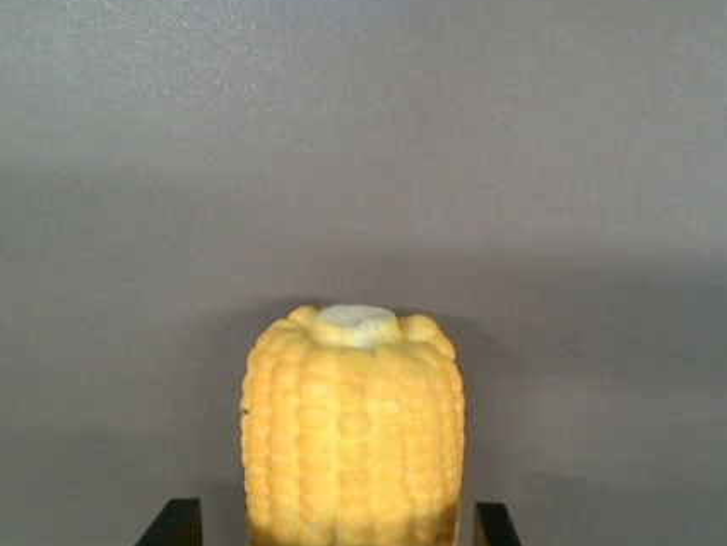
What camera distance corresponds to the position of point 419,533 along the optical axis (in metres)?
0.138

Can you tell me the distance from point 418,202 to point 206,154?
0.055m

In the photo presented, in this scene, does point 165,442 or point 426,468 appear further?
point 165,442

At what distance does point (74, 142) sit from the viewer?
6.75 inches

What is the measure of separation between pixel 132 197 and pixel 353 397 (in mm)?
83

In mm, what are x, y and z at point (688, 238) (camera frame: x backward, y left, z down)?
(-164, -82, -9)

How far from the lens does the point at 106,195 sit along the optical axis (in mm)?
173

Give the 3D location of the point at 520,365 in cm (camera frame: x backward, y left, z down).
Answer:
(-17.3, -4.2, 2.4)

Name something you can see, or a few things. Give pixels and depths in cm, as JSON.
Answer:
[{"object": "corn", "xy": [351, 495], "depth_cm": 13.3}]

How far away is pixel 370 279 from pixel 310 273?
0.051 feet

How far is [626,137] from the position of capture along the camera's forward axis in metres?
0.161

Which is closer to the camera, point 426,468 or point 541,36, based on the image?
point 426,468

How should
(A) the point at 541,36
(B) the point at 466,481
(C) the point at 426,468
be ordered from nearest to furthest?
1. (C) the point at 426,468
2. (A) the point at 541,36
3. (B) the point at 466,481

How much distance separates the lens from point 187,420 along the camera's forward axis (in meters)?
0.183

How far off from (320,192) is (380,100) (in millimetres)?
27

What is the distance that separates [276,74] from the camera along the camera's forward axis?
0.165 m

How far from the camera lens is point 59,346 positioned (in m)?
0.182

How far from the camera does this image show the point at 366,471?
0.435ft
